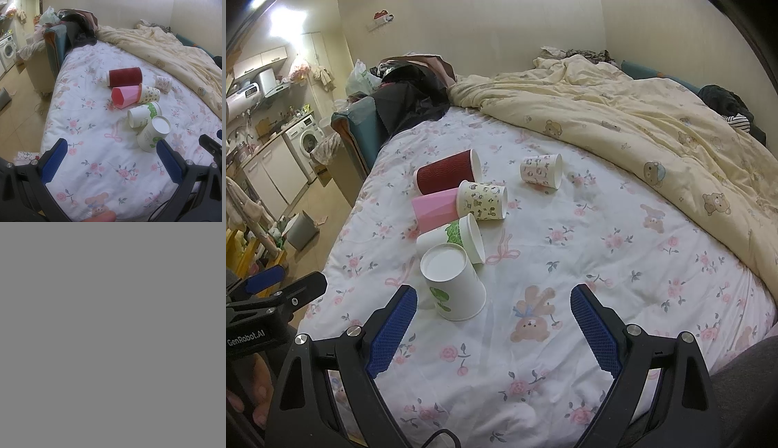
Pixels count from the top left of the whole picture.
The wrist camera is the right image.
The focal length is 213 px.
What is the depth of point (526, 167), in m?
0.392
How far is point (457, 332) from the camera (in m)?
0.236
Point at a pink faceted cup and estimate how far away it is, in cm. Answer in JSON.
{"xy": [435, 208], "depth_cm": 32.6}
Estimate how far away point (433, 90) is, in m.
0.989
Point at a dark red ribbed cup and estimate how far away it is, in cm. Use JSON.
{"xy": [447, 173], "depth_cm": 37.4}
